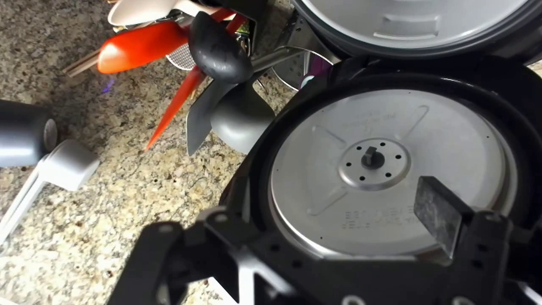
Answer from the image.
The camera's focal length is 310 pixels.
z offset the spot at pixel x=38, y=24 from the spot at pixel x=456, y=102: 9 in
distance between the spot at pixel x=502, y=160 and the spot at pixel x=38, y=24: 24 in
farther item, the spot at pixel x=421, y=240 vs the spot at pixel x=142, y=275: The spot at pixel x=421, y=240
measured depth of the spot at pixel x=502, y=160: 8 in
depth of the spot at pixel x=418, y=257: 7 in
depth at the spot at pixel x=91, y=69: 19 in
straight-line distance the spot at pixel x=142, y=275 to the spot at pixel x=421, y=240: 7 in
